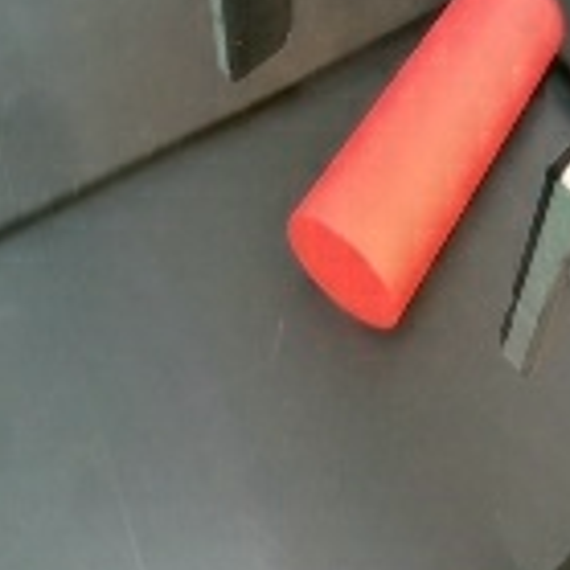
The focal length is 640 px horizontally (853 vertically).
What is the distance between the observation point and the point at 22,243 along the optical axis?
294 millimetres

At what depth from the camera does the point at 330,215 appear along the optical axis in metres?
0.24

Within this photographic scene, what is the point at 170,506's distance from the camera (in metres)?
0.23

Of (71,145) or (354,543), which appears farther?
(71,145)

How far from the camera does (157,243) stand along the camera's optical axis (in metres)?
0.29

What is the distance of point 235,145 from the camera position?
31.2 cm

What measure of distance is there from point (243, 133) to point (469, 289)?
122mm

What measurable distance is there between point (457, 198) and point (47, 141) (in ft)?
0.58

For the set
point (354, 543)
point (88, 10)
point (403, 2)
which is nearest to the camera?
point (354, 543)

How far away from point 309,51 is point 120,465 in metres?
0.17

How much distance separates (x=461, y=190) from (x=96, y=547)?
0.17 metres

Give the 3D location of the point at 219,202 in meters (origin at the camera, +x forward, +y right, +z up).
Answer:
(0.296, -0.029, 0.028)

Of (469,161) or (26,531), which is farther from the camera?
(469,161)

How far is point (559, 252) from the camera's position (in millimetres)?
112

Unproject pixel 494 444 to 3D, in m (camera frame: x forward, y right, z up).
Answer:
(0.234, 0.078, -0.045)

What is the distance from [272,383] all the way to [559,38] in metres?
0.19

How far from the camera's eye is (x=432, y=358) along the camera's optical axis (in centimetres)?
25.3

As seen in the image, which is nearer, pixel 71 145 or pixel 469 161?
pixel 469 161

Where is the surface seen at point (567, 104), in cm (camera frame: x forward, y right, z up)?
(30.9, 14.1, 6.7)

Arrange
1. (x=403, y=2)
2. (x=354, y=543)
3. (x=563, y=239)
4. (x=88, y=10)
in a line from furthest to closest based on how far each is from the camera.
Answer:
(x=403, y=2), (x=88, y=10), (x=354, y=543), (x=563, y=239)

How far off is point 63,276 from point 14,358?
0.03 metres

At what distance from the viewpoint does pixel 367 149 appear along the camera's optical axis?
0.838 ft

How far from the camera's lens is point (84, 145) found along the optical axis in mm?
294
